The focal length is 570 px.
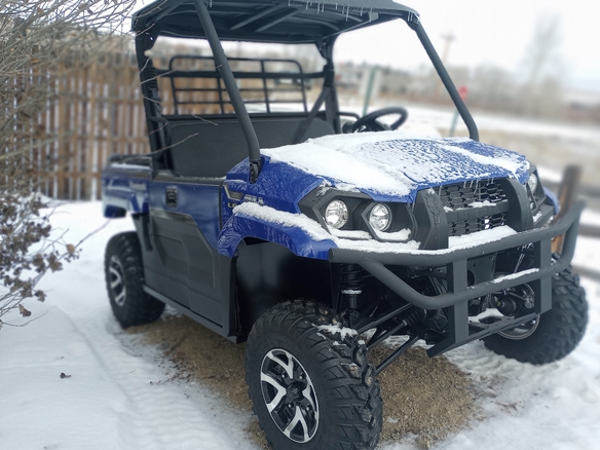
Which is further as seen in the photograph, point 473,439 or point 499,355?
point 499,355

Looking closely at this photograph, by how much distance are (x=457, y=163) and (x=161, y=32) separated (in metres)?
2.12

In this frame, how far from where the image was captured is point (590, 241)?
783cm

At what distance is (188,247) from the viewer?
10.8 ft

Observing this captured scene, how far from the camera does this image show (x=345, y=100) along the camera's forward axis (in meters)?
6.69

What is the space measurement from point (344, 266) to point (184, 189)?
1.22 metres

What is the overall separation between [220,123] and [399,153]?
159 centimetres

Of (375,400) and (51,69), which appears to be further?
(51,69)

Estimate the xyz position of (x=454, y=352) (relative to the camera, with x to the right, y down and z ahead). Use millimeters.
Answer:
(1017, 842, 3792)

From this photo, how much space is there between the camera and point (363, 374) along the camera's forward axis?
90.0 inches

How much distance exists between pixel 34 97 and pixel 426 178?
2971 millimetres

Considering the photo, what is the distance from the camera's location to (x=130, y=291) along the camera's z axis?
4027 mm

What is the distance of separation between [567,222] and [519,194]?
42 cm

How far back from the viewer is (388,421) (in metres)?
2.95

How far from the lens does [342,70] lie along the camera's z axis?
8879 mm

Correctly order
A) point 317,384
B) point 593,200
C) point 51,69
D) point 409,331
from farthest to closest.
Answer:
point 593,200 → point 51,69 → point 409,331 → point 317,384

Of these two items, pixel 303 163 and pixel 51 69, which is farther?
pixel 51 69

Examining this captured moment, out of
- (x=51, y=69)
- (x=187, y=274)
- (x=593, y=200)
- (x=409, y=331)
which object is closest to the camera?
(x=409, y=331)

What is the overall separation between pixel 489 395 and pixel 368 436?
1.32 m

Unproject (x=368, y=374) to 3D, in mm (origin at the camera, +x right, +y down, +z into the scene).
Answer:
(273, 597, 2297)

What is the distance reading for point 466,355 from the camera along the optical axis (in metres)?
3.73

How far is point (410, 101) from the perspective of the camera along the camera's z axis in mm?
12548

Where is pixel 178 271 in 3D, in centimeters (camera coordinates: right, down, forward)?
(-74, 28, 346)
